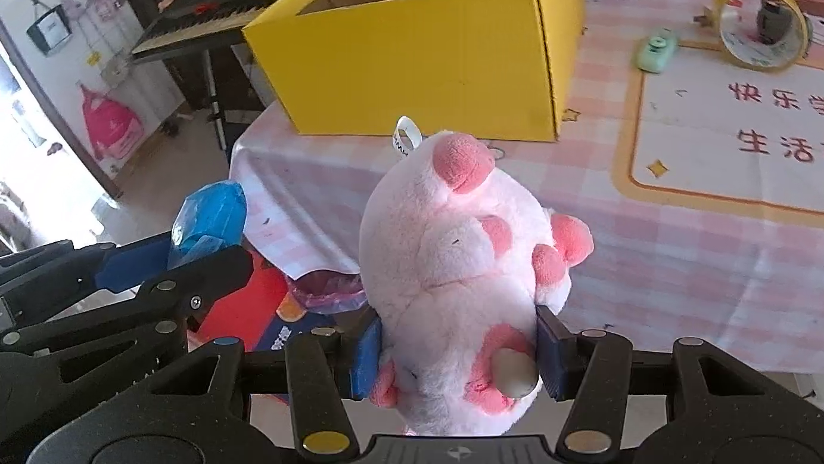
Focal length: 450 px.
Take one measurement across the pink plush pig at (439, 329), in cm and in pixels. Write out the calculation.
Real size: about 8.0 cm
Edge pixels: (405, 421), (500, 170)
Size in the image = sqrt((500 - 405)^2 + (421 - 170)^2) = 268 px
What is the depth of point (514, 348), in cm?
11.4
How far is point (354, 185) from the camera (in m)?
0.367
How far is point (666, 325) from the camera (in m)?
0.316
